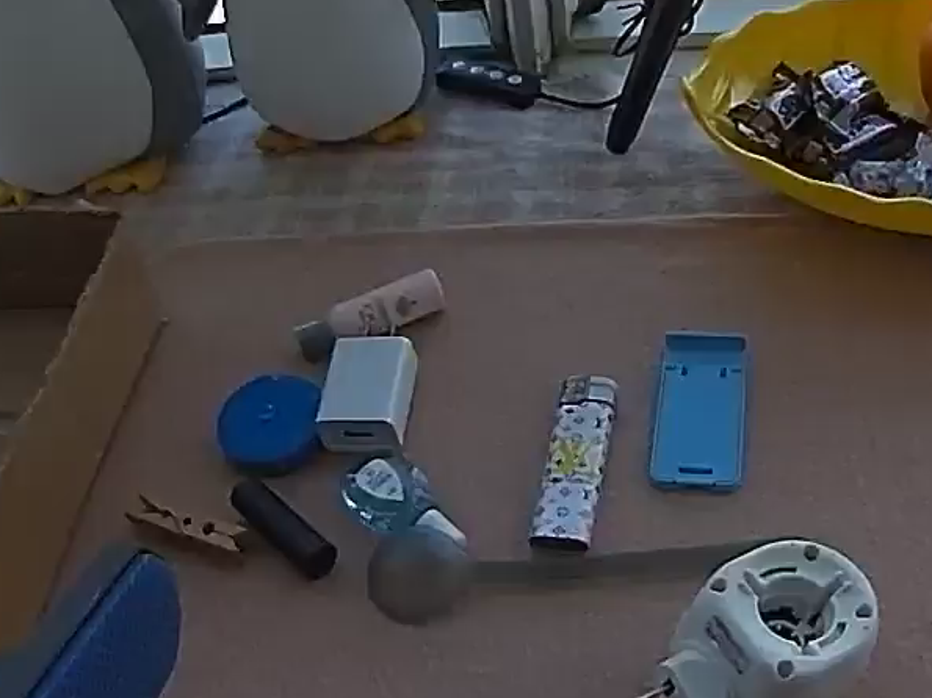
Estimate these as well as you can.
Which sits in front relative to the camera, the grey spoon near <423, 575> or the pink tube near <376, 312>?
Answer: the grey spoon
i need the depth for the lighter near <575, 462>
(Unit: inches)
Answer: about 14.9in
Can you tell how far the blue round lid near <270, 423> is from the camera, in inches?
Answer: about 15.7in
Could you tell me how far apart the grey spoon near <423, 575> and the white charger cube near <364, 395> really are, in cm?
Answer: about 8.6cm
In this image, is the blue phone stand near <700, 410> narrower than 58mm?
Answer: yes
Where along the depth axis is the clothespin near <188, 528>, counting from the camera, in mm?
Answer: about 362mm
